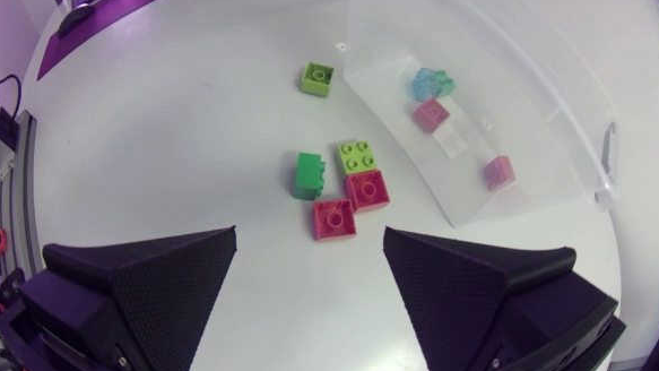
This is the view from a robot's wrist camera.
Prompt: Which is the far one, the dark green plastic brick at (x=309, y=173) or the lime-green plastic brick at (x=318, y=77)?
Response: the lime-green plastic brick

Prompt: closer one? pixel (x=459, y=71) / pixel (x=501, y=83)
Response: pixel (x=501, y=83)

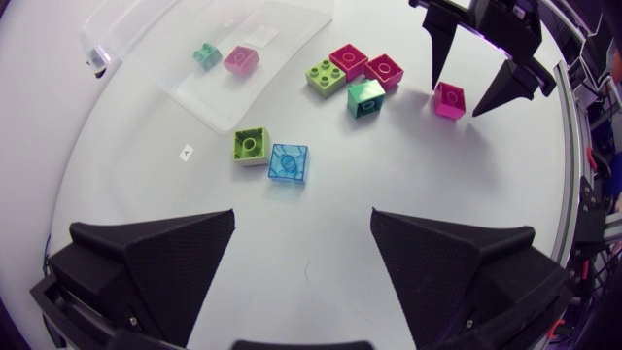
Prompt: Which is the far one, pixel (x=421, y=124) or pixel (x=343, y=319)?
Response: pixel (x=421, y=124)

Prompt: closer one? the lime brick at (x=251, y=146) / pixel (x=274, y=270)
Response: pixel (x=274, y=270)

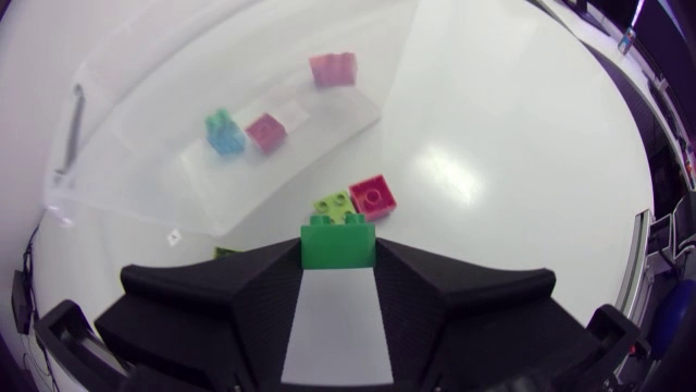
Prompt: Which is the far one, the red brick at (x=371, y=196) or the green duplo brick at (x=338, y=240)?
Response: the red brick

Prompt: closer one? pixel (x=278, y=256) / the lime brick at (x=331, y=204)
Response: pixel (x=278, y=256)

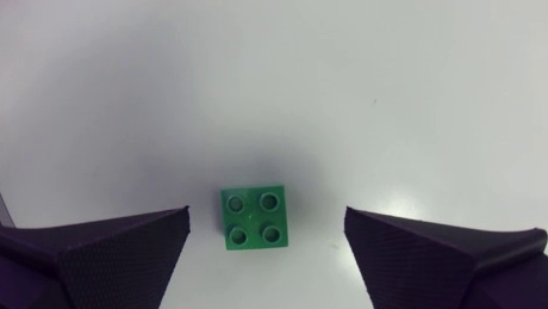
Prompt: Which is the far one, pixel (x=138, y=66) or the green brick at (x=255, y=218)?
Response: pixel (x=138, y=66)

